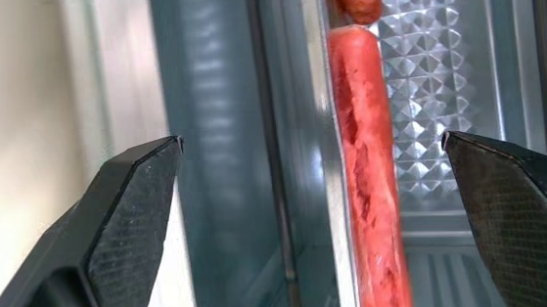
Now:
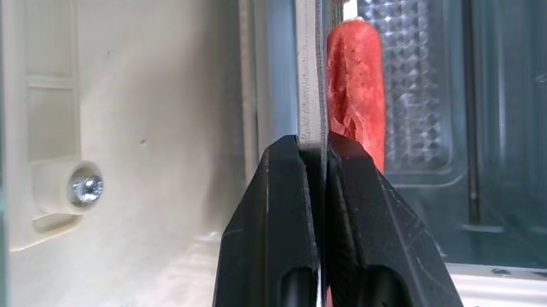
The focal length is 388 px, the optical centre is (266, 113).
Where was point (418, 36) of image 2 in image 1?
[444, 14]
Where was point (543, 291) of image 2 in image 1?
out of view
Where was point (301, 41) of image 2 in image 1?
moved
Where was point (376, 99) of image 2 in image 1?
moved
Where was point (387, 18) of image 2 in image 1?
out of view
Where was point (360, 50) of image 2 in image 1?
moved
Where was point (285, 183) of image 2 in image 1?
on the gripper
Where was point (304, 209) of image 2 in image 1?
on the gripper
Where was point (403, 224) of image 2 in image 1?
on the gripper
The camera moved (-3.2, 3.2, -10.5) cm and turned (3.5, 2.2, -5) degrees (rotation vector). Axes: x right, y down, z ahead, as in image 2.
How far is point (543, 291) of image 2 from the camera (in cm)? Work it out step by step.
In image 1: out of view, so can't triangulate
Depth ≈ 19.0 cm
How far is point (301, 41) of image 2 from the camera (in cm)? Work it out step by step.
In image 1: it moved, so can't triangulate
Depth ≈ 8.1 cm
